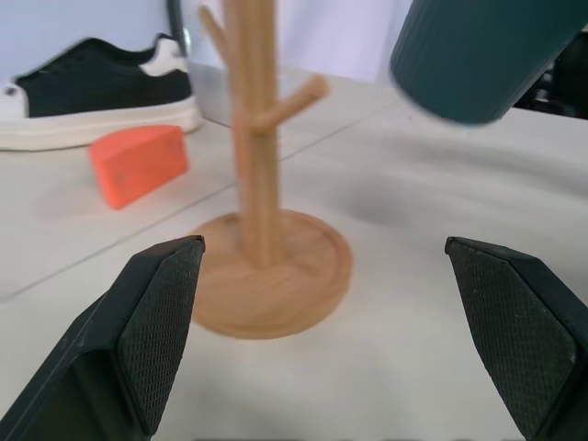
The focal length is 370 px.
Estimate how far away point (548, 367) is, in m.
0.063
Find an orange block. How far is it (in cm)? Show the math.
Pixel: (135, 160)
Edges: (96, 177), (184, 146)
Apparent size = √((184 − 96)² + (177 − 146)²) = 93 px
Physical size ≈ 8.9 cm
Distance from the camera = focal length × physical size / apparent size = 370 × 8.9 / 93 = 35.4 cm
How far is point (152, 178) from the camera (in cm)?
35.1
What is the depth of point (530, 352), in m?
0.067
